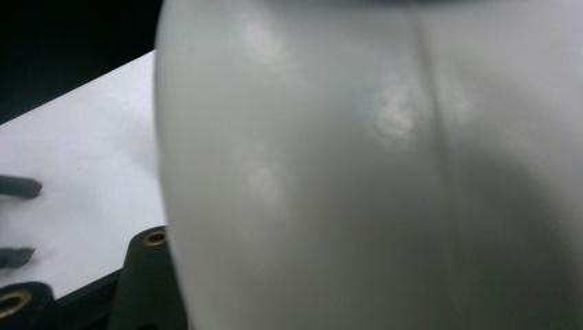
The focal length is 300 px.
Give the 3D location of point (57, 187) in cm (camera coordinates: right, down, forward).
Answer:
(-27.6, 2.6, 35.0)

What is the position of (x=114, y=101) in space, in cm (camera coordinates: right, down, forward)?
(-26.4, -9.7, 44.6)

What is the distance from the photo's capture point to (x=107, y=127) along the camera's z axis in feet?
1.35

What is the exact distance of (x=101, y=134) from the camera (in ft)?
1.33

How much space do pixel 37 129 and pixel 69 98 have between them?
0.223 ft

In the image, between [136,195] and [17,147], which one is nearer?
[136,195]

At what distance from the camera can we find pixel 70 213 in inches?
12.97

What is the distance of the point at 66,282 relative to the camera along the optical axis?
0.937 feet

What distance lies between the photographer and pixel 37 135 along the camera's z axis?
400 mm

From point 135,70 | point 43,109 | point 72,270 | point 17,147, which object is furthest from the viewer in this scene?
point 135,70

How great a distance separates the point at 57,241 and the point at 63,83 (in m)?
0.30

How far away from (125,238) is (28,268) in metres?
0.09

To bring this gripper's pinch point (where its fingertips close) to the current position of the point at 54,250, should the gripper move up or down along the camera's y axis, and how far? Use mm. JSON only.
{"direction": "down", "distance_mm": 79}

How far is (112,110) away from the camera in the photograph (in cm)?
43.3

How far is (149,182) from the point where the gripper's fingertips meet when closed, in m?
0.30

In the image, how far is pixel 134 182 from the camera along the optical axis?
1.175 feet

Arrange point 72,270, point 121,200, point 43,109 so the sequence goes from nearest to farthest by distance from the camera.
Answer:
point 72,270 → point 121,200 → point 43,109

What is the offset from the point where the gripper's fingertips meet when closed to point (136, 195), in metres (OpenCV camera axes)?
(-0.187, 0.027, 0.233)

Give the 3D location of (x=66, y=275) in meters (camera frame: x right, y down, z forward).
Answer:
(-0.219, 0.108, 0.290)

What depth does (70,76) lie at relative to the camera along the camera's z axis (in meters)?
0.49

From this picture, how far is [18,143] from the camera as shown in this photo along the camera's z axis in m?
0.39

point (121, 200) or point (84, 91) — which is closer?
point (121, 200)

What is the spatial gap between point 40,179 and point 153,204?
147mm

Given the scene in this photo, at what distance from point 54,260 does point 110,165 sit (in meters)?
0.12

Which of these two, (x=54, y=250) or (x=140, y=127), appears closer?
(x=54, y=250)

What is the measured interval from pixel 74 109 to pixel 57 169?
0.11m
